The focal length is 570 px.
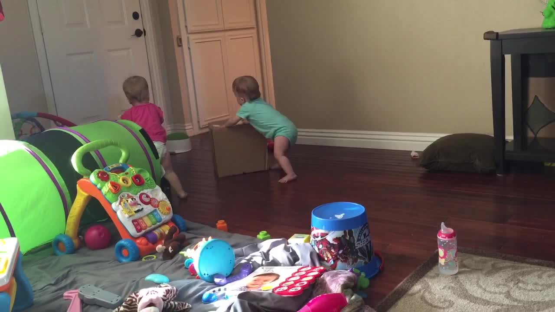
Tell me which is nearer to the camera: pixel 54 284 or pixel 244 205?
pixel 54 284

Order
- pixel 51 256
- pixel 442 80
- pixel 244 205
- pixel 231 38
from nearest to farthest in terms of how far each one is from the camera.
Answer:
pixel 51 256
pixel 244 205
pixel 442 80
pixel 231 38

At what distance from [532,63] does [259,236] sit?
1673 mm

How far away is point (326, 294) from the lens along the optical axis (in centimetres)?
165

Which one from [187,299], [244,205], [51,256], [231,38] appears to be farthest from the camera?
[231,38]

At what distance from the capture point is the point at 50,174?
95.9 inches

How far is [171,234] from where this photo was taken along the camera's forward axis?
241 cm

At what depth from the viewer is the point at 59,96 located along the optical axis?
4.33m

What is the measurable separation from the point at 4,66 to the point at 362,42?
97.5 inches

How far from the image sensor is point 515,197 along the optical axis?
2.63 meters

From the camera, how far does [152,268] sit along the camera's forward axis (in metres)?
2.19

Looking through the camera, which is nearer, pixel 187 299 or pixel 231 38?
pixel 187 299

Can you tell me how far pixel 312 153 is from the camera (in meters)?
3.90

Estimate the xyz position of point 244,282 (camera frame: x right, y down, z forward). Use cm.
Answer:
(-11, 42, 189)

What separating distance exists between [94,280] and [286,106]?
2.44 metres

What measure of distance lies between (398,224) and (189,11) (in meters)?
3.25

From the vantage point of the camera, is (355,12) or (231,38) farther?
(231,38)

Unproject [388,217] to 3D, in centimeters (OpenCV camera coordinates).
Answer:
(49, 27, 251)

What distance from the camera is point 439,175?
309 cm

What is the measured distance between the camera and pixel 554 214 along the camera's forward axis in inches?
93.1

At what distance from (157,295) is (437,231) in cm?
116

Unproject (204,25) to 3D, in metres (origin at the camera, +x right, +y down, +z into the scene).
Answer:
(-0.66, -1.18, 5.12)

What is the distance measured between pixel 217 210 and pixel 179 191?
378 millimetres
